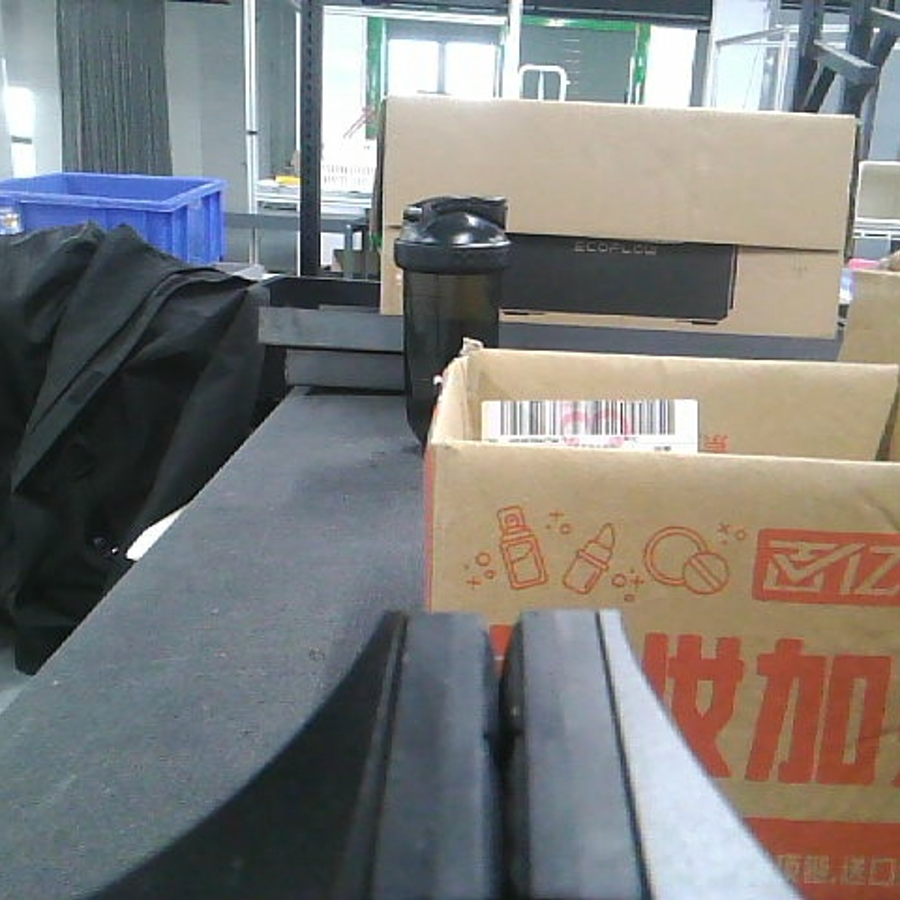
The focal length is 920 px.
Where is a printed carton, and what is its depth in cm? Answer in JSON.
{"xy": [749, 621], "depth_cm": 26.5}
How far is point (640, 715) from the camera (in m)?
0.08
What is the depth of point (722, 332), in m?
0.95
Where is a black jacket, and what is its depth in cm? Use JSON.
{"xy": [55, 413], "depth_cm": 104.5}
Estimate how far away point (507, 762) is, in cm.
8.0
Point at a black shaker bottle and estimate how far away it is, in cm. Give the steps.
Position in the image: (452, 310)
Opposite edges: (404, 320), (497, 320)
Apparent size = 497 - 404 = 93 px
Actual size: about 7.5 cm
Depth = focal length * actual size / apparent size = 920 * 7.5 / 93 = 74.2 cm
